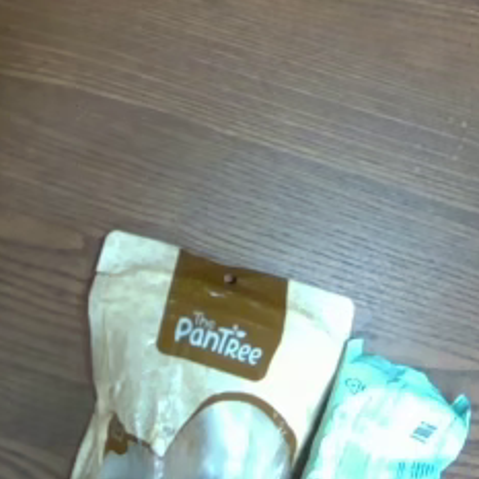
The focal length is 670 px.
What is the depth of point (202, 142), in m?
0.427
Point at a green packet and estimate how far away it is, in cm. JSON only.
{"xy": [393, 432], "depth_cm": 37.3}
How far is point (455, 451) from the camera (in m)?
0.378
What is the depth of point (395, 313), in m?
0.410
